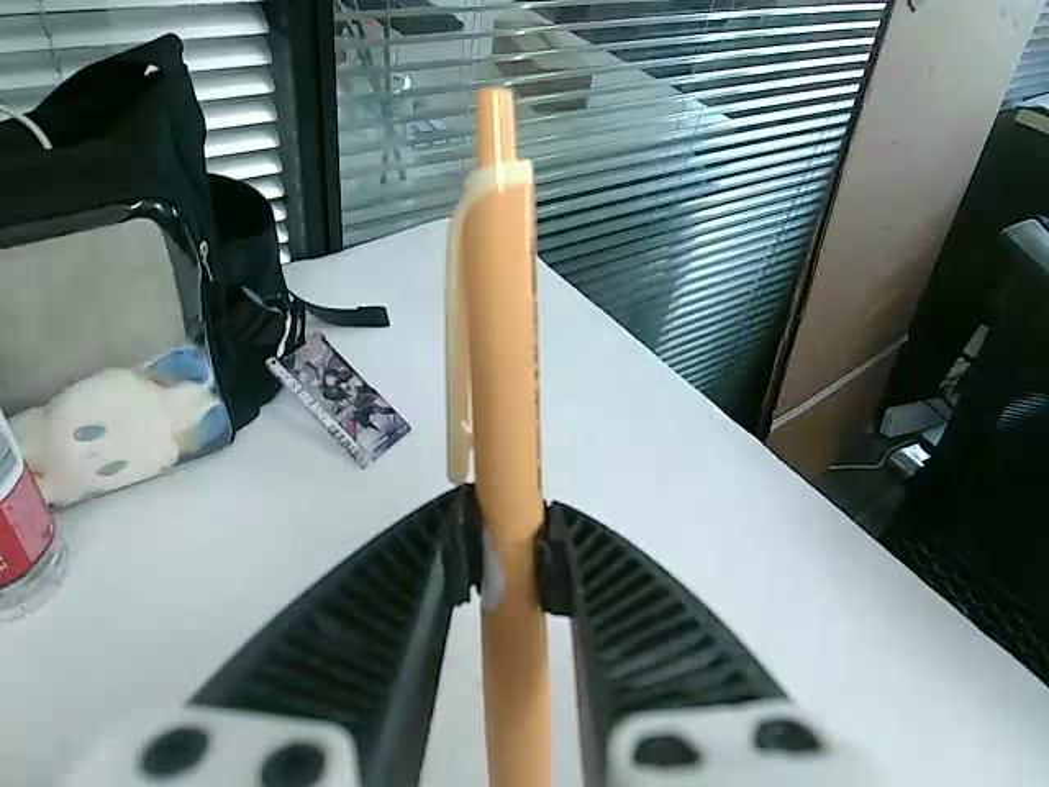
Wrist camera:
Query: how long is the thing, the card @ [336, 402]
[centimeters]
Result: Approximately 10 cm.
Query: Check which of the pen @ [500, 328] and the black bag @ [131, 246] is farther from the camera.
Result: The black bag, I'd say.
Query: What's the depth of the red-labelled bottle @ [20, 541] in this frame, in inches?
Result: I'd say 15 in.
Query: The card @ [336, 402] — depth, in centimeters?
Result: The camera is 52 cm from the card @ [336, 402].
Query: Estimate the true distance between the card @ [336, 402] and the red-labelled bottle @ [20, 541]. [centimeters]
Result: Straight line: 20 cm.
